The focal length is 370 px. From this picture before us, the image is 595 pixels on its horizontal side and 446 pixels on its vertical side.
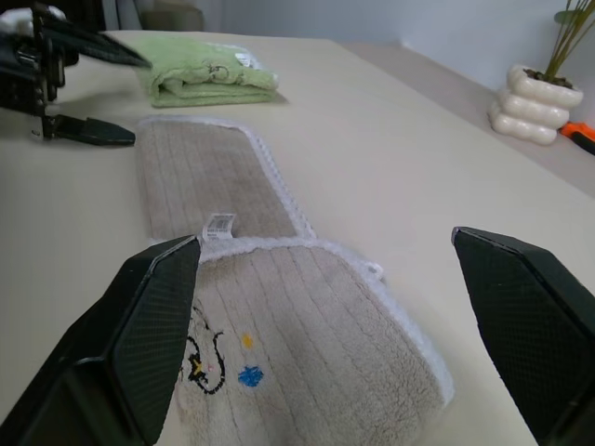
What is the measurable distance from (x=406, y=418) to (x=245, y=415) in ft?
0.24

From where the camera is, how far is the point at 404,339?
0.615ft

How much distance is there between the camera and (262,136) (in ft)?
1.29

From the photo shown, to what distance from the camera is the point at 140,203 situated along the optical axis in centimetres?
27.5

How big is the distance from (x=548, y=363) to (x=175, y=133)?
0.34 meters

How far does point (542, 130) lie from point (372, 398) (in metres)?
0.52

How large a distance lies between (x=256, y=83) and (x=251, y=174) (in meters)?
0.16

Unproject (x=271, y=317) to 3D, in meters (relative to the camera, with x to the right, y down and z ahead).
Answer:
(-0.013, 0.053, 0.202)

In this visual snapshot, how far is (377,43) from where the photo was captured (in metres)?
0.88

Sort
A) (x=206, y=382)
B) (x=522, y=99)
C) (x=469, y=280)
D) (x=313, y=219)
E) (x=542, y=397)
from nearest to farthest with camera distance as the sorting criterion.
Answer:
(x=542, y=397) < (x=469, y=280) < (x=206, y=382) < (x=313, y=219) < (x=522, y=99)

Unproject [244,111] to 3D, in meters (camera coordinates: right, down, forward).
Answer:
(-0.059, -0.130, 0.432)

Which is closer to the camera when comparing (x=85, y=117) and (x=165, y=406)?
(x=165, y=406)

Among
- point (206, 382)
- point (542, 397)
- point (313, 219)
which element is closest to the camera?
point (542, 397)

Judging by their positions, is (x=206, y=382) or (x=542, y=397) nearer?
(x=542, y=397)

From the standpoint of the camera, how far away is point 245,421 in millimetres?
163

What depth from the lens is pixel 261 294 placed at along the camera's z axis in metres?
0.21

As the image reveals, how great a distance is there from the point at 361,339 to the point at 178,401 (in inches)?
3.68

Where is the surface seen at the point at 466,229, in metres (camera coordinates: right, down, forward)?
(0.046, 0.002, 0.098)

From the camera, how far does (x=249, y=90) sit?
1.438 feet

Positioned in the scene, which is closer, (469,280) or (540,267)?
(540,267)

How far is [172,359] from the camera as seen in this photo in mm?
77

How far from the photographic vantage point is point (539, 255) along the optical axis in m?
0.07
